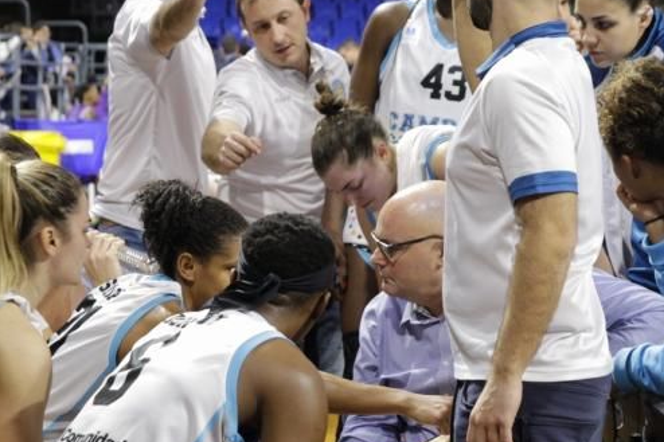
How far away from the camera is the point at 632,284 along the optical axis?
3211 mm

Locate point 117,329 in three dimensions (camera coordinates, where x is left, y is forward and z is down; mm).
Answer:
(425, 2759, 217)

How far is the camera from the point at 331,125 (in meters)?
3.64

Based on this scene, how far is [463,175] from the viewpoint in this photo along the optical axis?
2.34 metres

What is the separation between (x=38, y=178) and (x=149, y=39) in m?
1.08

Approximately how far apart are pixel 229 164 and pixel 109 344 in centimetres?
106

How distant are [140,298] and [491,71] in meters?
0.93

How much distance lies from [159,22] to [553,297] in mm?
1786

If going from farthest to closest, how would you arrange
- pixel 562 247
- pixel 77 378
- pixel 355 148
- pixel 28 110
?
pixel 28 110 → pixel 355 148 → pixel 77 378 → pixel 562 247

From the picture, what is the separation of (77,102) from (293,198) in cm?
1227

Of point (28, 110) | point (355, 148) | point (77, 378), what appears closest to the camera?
point (77, 378)

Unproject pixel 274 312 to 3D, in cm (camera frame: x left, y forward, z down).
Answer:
(10, 242, 16)

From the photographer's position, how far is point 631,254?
4.00 metres

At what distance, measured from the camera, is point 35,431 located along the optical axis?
2445mm

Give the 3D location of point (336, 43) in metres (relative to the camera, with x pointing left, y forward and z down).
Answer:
(-0.08, 21.01, -2.69)

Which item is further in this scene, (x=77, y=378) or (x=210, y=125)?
(x=210, y=125)

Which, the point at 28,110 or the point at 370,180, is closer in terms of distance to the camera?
the point at 370,180

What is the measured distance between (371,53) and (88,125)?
331 inches

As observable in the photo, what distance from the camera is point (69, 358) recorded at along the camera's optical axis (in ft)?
9.13

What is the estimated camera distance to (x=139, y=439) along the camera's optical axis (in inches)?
86.7

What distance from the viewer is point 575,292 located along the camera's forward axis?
232 centimetres

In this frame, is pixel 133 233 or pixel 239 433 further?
pixel 133 233

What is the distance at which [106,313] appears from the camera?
279 centimetres
